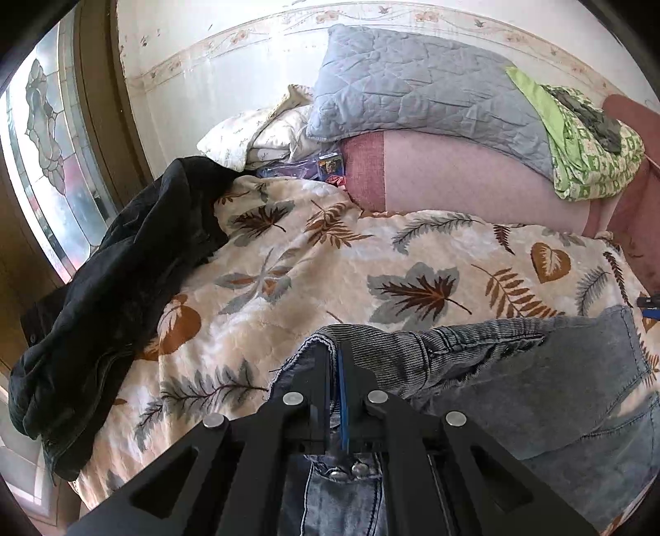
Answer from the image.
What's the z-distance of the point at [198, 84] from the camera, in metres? 0.611
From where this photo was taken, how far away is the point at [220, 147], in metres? 0.525
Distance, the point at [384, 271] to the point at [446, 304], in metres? 0.112
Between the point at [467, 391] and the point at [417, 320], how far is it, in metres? 0.129
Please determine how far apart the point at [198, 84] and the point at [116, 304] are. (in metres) 0.839
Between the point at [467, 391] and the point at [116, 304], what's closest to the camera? point at [467, 391]
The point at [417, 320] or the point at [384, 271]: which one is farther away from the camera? point at [384, 271]
